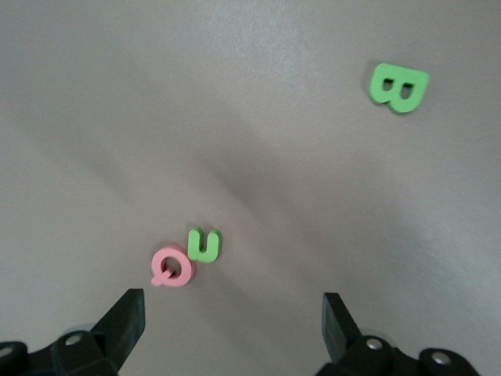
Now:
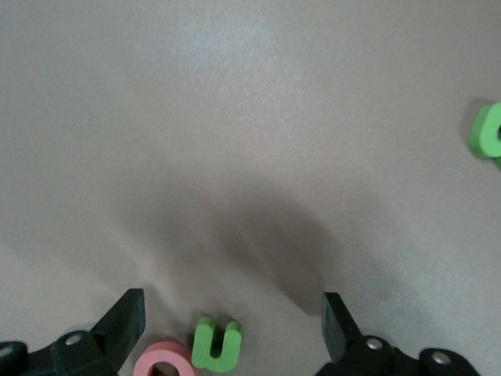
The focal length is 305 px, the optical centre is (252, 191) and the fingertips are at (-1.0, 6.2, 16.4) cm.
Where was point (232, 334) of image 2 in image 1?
[213, 236]
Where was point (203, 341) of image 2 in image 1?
[194, 242]
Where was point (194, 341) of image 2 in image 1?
[188, 242]
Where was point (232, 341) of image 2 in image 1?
[213, 241]
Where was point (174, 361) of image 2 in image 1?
[177, 256]
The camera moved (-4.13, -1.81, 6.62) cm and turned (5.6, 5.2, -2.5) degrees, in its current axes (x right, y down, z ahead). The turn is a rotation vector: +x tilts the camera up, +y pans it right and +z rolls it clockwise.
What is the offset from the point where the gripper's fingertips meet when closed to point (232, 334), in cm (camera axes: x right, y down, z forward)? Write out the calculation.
In image 1: (213, 236)
Lens distortion: small
Corrected for the turn = (213, 236) rotated by (-5.6, -5.2, 2.5) degrees = (181, 266)
Parallax in y = 266 − 334 = -68 px
Pixels from centre = 266 − 191 = 75 px
Depth = (focal length × move down − pixels from centre × move ahead) / parallax = (305 × (-1.81) − 75 × 6.62) / (-68) = (-552.05 − 496.5) / (-68) = -1048.55 / (-68) = 15.4 cm
Right of the camera = (x − centre x) × depth / focal length = (232 − 252) × 15.4 / 305 = -1.0 cm
Down from the camera = (y − centre y) × depth / focal length = (334 − 191) × 15.4 / 305 = 7.2 cm
Offset = (right, down, depth) − fingertips = (-1.0, 7.2, 15.4) − (-1.0, 6.2, 16.4) = (0.0, 1.0, -1.0) cm
Between the fingers? yes
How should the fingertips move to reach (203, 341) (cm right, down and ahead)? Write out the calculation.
In image 1: (194, 242)
Lens distortion: small
Corrected for the turn = (194, 242) rotated by (-5.6, -5.2, 2.5) degrees = (160, 271)
Parallax in y = 271 − 341 = -70 px
Pixels from centre = 271 − 191 = 80 px
Depth = (focal length × move down − pixels from centre × move ahead) / parallax = (305 × (-1.81) − 80 × 6.62) / (-70) = (-552.05 − 529.6) / (-70) = -1081.65 / (-70) = 15.5 cm
Right of the camera = (x − centre x) × depth / focal length = (203 − 252) × 15.5 / 305 = -2.5 cm
Down from the camera = (y − centre y) × depth / focal length = (341 − 191) × 15.5 / 305 = 7.6 cm
Offset = (right, down, depth) − fingertips = (-2.5, 7.6, 15.5) − (-1.0, 6.2, 16.4) = (-1.5, 1.4, -0.9) cm
Between the fingers? maybe
